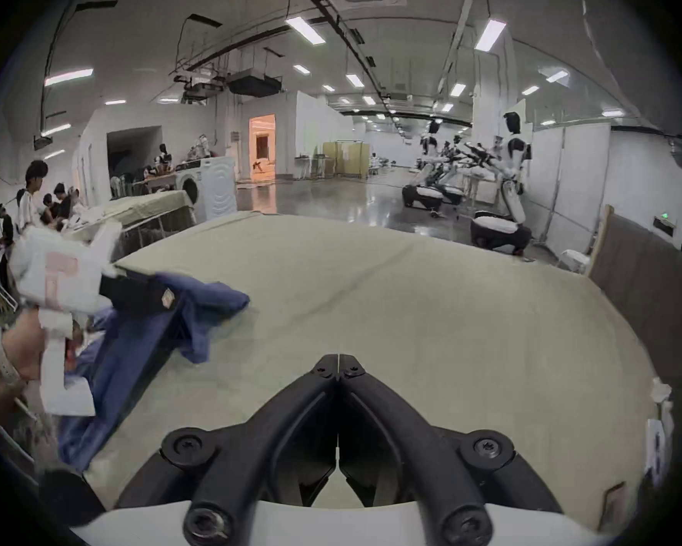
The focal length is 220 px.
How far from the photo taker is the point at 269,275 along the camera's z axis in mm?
544

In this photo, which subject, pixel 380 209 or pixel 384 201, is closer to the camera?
pixel 380 209

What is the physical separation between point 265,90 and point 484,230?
23.856 ft

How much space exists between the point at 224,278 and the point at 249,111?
27.139 feet

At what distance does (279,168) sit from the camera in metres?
6.558

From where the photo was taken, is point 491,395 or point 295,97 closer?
point 491,395

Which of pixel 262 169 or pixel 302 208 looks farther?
pixel 262 169

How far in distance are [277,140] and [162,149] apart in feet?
11.981

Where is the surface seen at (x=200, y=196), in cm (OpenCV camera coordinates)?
(-167.3, -88.8, 213.9)

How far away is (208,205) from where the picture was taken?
7.294ft

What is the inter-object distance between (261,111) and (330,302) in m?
8.088

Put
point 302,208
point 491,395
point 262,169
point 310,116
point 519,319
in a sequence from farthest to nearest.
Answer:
point 262,169 → point 310,116 → point 302,208 → point 519,319 → point 491,395

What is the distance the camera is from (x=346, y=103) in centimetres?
636.1

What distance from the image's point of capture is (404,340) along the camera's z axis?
1.210 ft

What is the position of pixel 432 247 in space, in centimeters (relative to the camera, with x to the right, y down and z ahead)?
(34.5, -9.3, 77.4)

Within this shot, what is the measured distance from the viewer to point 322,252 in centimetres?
68.6

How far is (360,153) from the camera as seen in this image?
6707mm

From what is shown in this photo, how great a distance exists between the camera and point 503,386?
10.35 inches

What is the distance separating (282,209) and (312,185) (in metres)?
2.515

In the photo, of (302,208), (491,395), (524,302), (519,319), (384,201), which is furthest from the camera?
(384,201)

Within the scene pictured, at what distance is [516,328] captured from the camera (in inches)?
14.98

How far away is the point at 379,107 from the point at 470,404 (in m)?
8.652

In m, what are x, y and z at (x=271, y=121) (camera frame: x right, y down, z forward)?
(-2.325, -5.063, 5.914)
